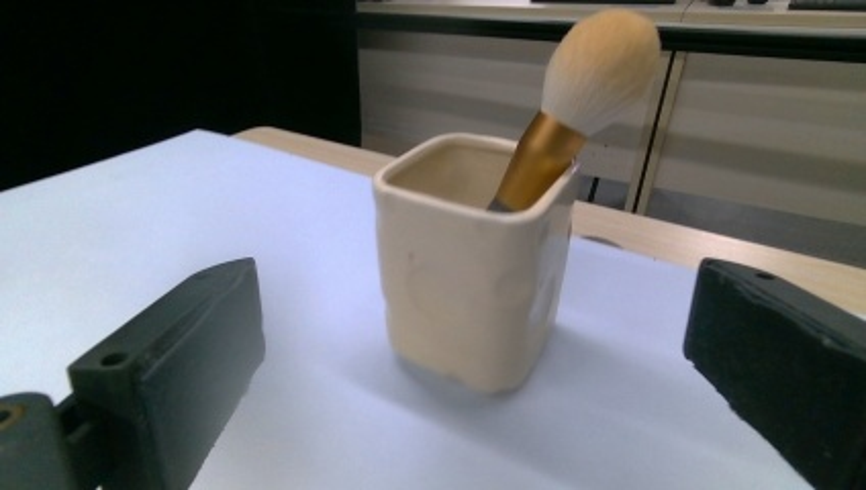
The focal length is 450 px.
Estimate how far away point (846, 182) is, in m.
1.113
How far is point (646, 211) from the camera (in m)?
1.423
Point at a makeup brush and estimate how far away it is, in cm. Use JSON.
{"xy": [603, 64], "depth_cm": 17.6}
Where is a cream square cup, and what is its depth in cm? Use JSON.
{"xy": [470, 260], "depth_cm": 18.1}
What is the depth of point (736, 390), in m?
0.070
